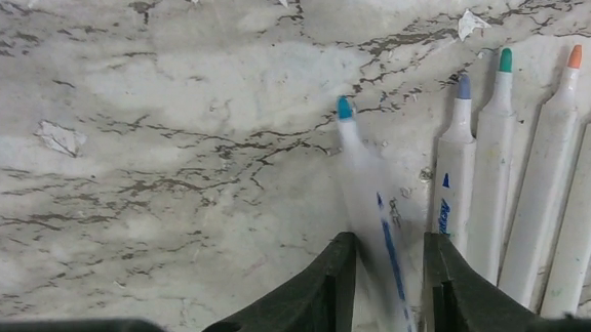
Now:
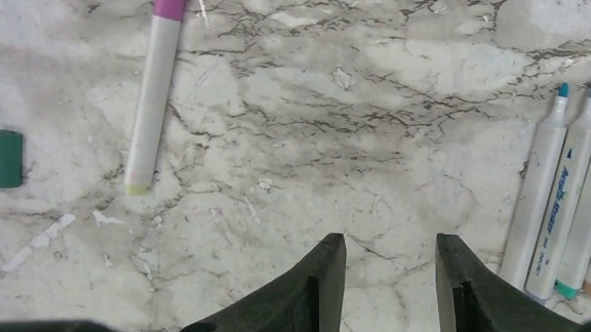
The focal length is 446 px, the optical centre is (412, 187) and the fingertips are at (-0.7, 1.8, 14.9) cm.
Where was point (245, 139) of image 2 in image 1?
out of view
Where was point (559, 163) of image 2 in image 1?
[434, 195]
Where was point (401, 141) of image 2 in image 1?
[199, 214]
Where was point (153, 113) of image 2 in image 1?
out of view
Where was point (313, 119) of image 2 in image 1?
[28, 214]
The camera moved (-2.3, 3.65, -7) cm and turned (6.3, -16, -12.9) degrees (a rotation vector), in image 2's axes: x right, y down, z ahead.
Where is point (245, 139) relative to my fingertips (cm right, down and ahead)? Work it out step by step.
Match in image 1: out of view, so can't triangulate
Depth: about 22.8 cm
Right of the camera = (x - centre x) * depth / focal length = (245 - 412) * 22.8 / 446 = -8.5 cm
Down from the camera = (y - centre y) * depth / focal length = (139 - 187) * 22.8 / 446 = -2.5 cm
Offset = (right, down, depth) - fingertips = (-8.5, -2.5, 22.8) - (-0.7, 1.8, 14.9) = (-7.8, -4.3, 7.9) cm
Between the fingers? no
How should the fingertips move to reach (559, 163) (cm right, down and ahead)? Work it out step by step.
Match in image 1: (434, 195)
Lens distortion: small
Corrected for the turn = (434, 195) rotated by (-6.3, 16, 12.9) degrees = (556, 266)
Shift in y = 266 - 163 = 103 px
Pixels from centre = 266 - 187 = 79 px
Depth = (focal length * move down - pixels from centre * move ahead) / shift = (446 * 3.65 - 79 * (-7)) / 103 = (1627.9 - (-553)) / 103 = 2180.9 / 103 = 21.2 cm
Right of the camera = (x - centre x) * depth / focal length = (559 - 412) * 21.2 / 446 = 7.0 cm
Down from the camera = (y - centre y) * depth / focal length = (163 - 187) * 21.2 / 446 = -1.1 cm
Offset = (right, down, depth) - fingertips = (7.0, -1.1, 21.2) - (-0.7, 1.8, 14.9) = (7.7, -2.9, 6.3) cm
Between the fingers? no
